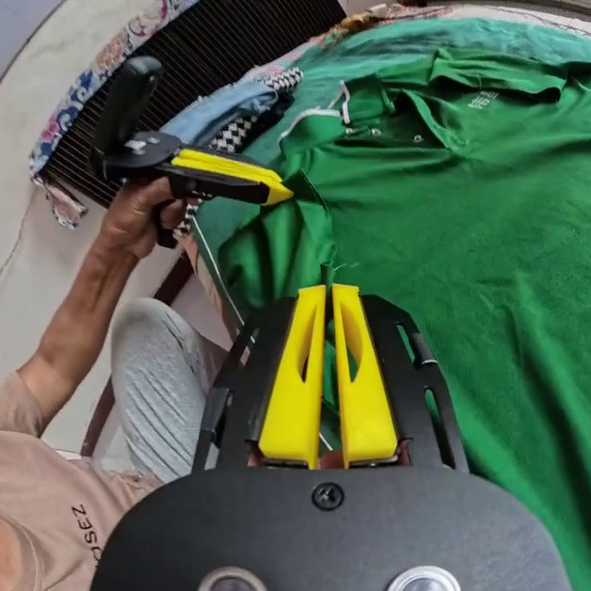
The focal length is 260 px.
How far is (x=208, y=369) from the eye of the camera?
0.50 metres

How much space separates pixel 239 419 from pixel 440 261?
8.44 inches

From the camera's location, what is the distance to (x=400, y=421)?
61 millimetres

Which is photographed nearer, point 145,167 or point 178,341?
point 145,167

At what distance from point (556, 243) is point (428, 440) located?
0.23 metres

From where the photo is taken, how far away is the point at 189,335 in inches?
19.56

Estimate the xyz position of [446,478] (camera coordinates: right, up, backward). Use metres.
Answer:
(0.031, -0.039, -0.042)

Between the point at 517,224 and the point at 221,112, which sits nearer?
the point at 517,224

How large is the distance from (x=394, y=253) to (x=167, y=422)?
418mm

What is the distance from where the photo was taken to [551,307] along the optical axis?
0.470 feet

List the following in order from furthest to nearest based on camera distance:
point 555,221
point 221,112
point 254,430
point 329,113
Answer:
point 221,112
point 329,113
point 555,221
point 254,430

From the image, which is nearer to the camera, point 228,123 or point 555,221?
point 555,221

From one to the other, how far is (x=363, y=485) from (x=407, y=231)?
0.24 meters

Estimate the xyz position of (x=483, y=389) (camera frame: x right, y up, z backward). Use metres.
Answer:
(0.138, -0.071, -0.157)

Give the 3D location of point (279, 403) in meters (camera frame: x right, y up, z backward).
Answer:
(-0.005, -0.030, -0.072)

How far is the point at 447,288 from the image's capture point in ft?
0.66

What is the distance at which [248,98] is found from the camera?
491 mm

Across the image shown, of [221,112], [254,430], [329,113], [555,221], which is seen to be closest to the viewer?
[254,430]

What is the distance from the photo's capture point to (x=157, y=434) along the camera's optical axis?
0.37 m

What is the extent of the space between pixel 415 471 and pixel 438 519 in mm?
12

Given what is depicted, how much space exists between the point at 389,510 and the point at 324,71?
847 millimetres

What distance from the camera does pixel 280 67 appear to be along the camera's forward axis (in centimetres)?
76.4

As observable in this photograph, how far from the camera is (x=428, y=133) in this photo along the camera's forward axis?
0.26 meters
